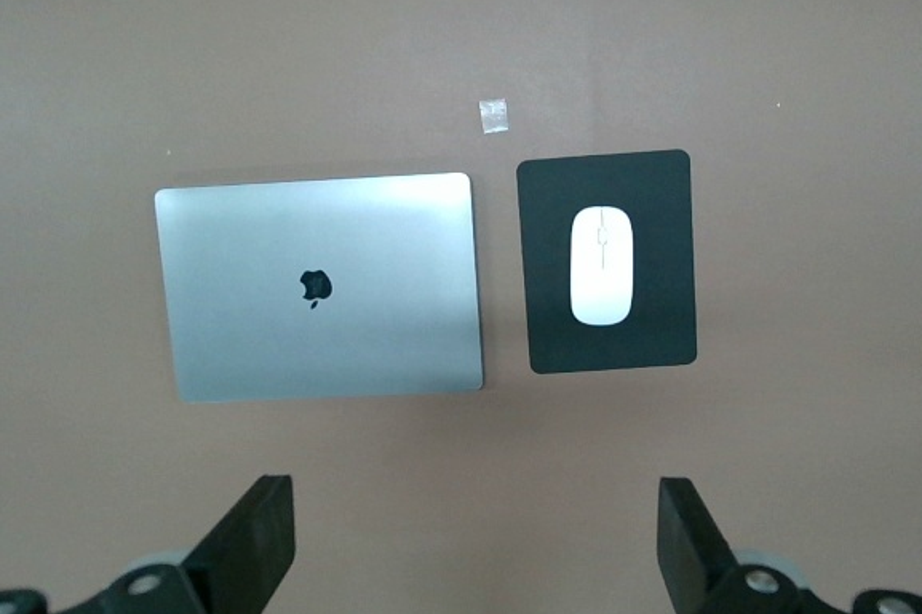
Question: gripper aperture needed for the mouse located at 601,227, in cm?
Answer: 5.8 cm

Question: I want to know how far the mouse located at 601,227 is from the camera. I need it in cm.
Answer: 59.0 cm

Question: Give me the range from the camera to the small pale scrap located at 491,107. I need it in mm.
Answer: 579 mm

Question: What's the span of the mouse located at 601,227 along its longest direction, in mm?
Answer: 114 mm

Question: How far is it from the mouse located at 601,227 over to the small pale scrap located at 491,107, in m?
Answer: 0.153 m

